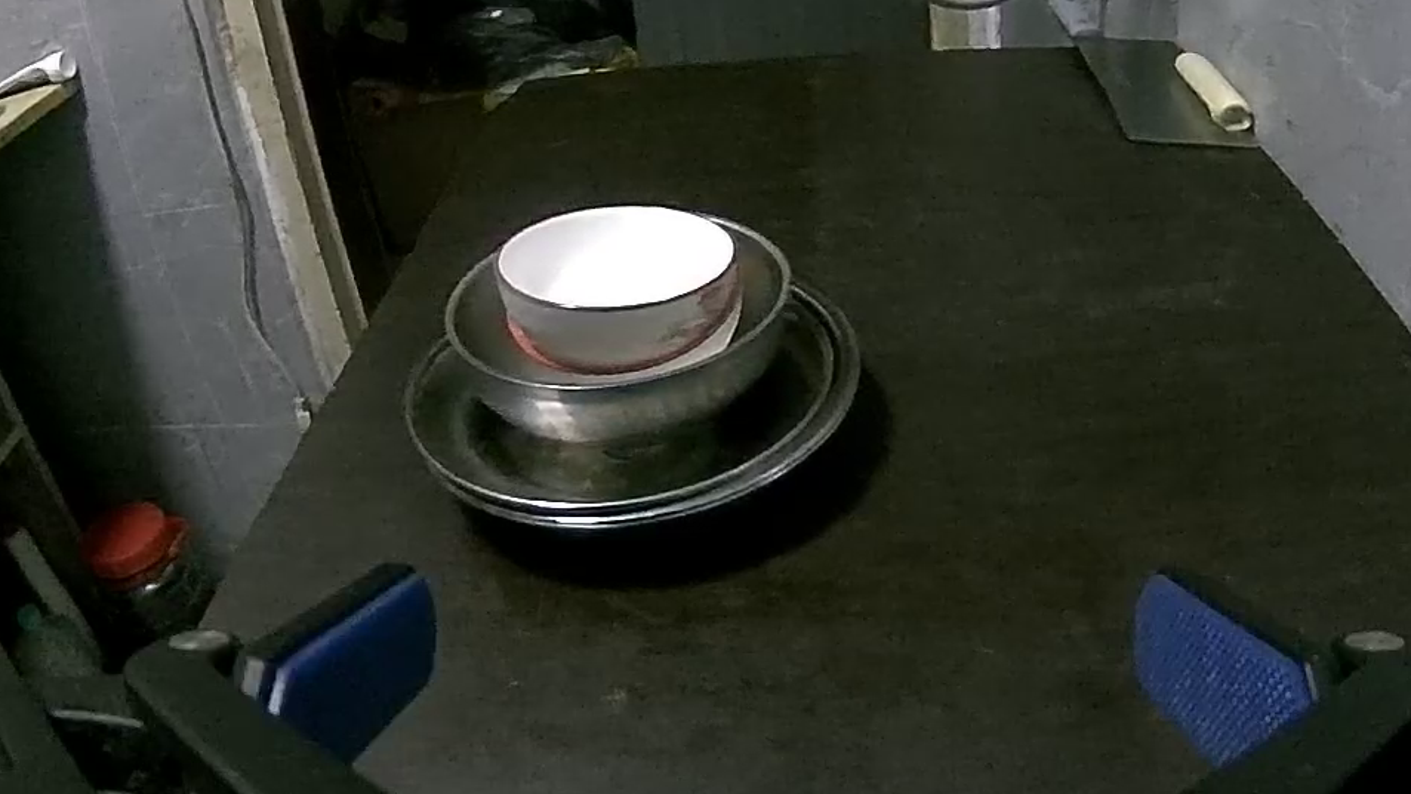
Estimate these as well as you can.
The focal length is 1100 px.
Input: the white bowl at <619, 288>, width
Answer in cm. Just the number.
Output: 8.3
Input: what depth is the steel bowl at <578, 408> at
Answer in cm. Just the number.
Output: 35.9
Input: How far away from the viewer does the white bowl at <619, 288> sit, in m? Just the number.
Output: 0.372
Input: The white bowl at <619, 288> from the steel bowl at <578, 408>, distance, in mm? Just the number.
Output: 44
